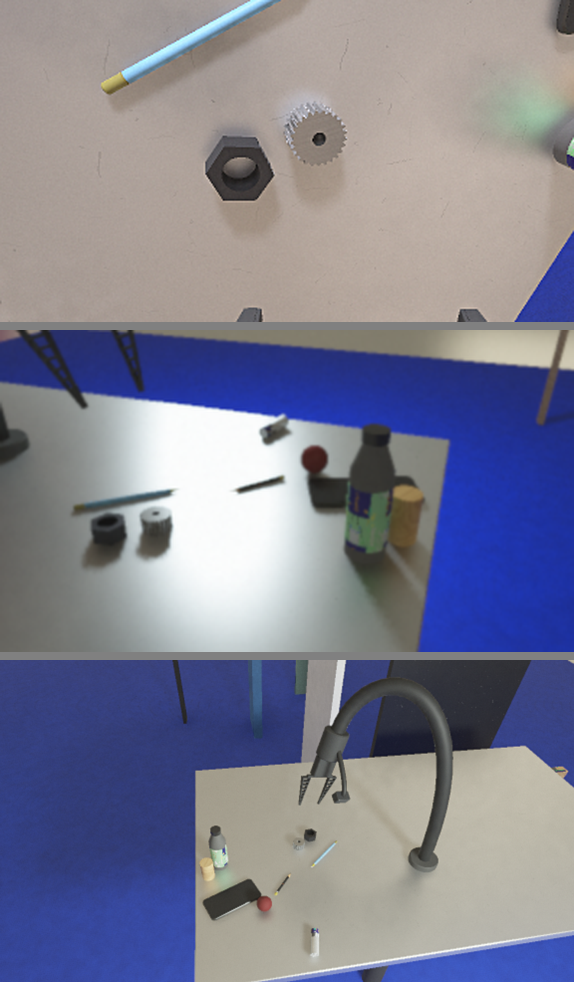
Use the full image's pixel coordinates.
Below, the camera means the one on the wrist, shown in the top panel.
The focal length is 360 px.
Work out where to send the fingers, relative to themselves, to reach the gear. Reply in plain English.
Relative to the gripper's fingertips, the gear is positioned 0.9 inches to the left, 0.4 inches up and 5.7 inches forward.

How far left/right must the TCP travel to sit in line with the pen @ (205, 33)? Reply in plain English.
The arm's lateral step to align the jaws with the pen @ (205, 33) is 3.2 inches to the left.

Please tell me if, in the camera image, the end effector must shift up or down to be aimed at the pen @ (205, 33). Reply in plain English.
Pointing the TCP at the pen @ (205, 33) means moving it in the image up.

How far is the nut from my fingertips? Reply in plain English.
From the end effector fingertips to the nut it is 6.3 inches.

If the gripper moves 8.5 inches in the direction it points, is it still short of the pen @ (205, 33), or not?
no

